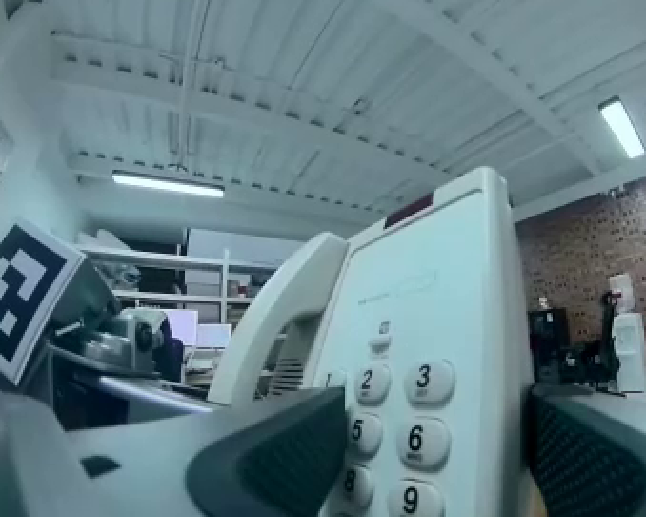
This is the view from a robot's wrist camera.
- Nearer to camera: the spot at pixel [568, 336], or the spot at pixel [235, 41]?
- Looks like the spot at pixel [235, 41].
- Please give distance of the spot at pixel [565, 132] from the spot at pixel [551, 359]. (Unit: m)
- Straight line: 2.53 m.
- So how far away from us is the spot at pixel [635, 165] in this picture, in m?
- It's roughly 1.77 m from the lens.
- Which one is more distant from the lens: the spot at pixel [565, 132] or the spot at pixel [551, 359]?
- I think the spot at pixel [551, 359].
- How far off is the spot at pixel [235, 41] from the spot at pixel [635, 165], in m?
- That's roughly 3.92 m.
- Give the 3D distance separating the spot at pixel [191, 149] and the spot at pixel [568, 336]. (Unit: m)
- Somewhere around 4.67 m.
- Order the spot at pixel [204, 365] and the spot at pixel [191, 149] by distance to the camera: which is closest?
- It looks like the spot at pixel [204, 365] is nearer.
